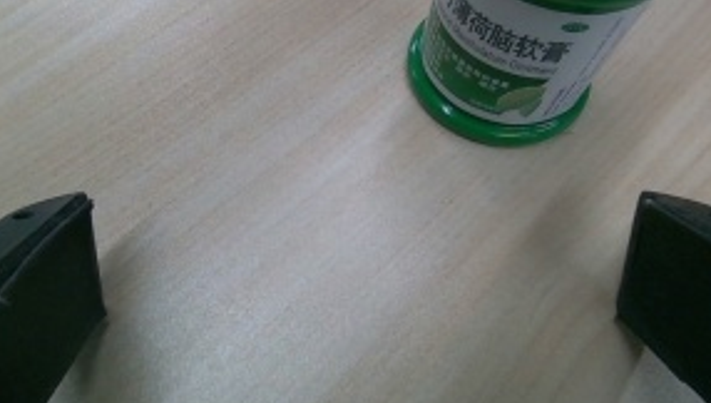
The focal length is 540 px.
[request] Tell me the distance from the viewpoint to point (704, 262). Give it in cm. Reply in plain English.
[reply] Relative to the camera, point (704, 262) sits at a depth of 7.7 centimetres.
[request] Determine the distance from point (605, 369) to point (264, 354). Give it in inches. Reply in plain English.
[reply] A string stretched from point (605, 369) to point (264, 354) would measure 2.3 inches.
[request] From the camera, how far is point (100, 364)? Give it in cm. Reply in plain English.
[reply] The estimated depth of point (100, 364) from the camera is 9.0 centimetres.
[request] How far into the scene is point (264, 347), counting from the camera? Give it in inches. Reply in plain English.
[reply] From where the picture was taken, point (264, 347) is about 3.7 inches away.
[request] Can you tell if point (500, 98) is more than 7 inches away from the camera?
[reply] no
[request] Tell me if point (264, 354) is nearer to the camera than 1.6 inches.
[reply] no
